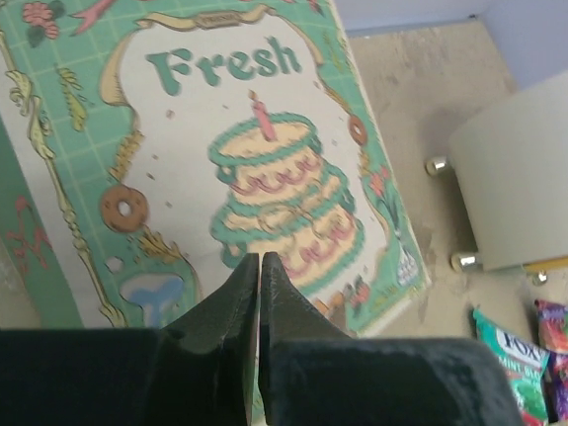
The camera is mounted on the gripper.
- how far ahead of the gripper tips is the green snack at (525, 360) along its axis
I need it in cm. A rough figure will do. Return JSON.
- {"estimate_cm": 7}
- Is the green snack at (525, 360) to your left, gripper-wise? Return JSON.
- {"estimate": false}
